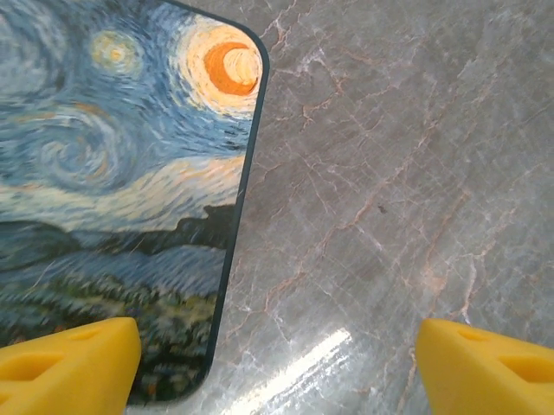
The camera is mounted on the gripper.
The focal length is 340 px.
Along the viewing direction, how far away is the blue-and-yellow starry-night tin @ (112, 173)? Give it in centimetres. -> 10.2 cm
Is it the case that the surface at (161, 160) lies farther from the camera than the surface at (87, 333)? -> Yes
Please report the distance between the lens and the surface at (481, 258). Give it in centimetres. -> 23.3 cm
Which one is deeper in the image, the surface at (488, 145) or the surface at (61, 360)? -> The surface at (488, 145)
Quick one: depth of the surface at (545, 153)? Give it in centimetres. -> 26.3 cm
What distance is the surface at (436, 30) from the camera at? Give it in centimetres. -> 24.6 cm
